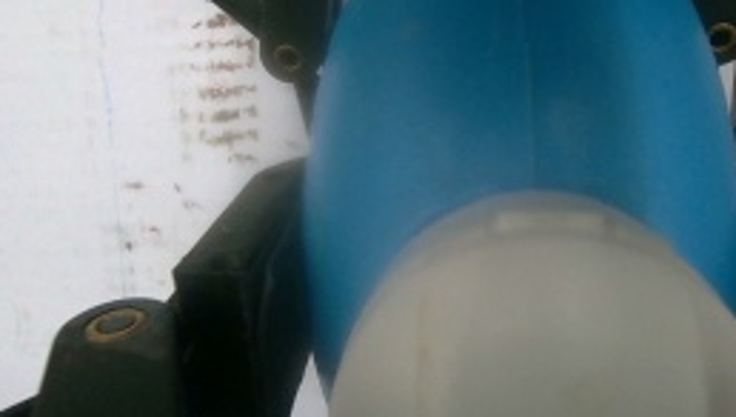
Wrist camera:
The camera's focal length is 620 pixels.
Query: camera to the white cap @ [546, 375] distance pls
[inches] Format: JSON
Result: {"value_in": 1.8}
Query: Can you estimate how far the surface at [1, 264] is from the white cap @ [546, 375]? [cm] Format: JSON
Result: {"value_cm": 36.7}
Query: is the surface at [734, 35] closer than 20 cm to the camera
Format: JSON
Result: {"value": true}
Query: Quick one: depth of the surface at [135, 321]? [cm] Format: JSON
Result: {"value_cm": 7.3}
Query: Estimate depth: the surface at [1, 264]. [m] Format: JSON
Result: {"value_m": 0.350}
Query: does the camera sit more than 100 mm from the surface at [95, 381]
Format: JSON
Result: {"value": false}
